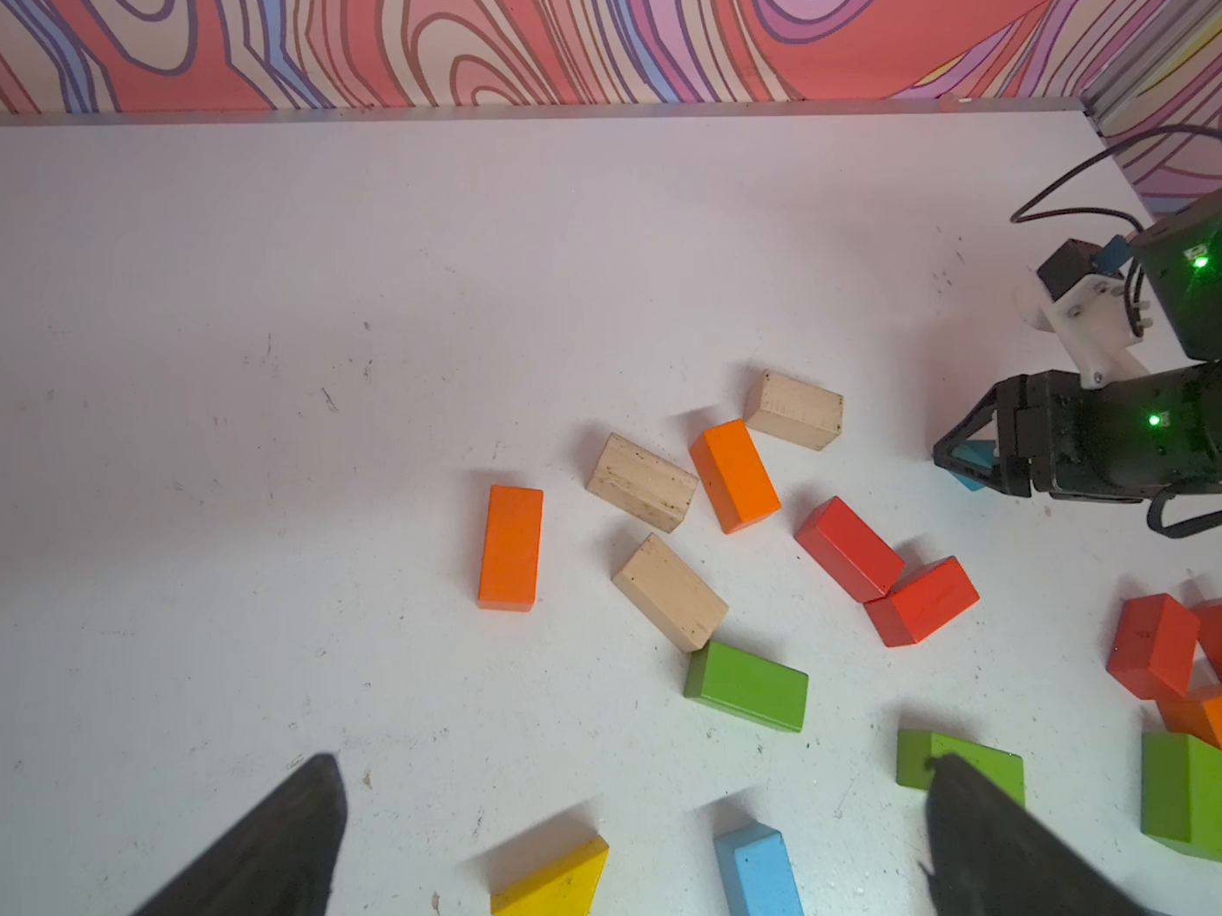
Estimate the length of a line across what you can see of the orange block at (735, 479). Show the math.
Real size ≈ 6.1 cm
Opposite edges: (713, 427), (754, 522)
Apparent size = √((754 - 713)² + (522 - 427)²) = 103 px
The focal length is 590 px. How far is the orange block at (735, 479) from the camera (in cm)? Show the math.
Depth = focal length × real size / apparent size = 590 × 6.1 / 103 = 34.9 cm
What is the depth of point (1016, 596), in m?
0.406
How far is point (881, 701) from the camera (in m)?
0.358
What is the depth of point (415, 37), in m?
0.422
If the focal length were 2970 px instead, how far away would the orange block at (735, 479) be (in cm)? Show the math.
Depth = focal length × real size / apparent size = 2970 × 6.1 / 103 = 175.9 cm
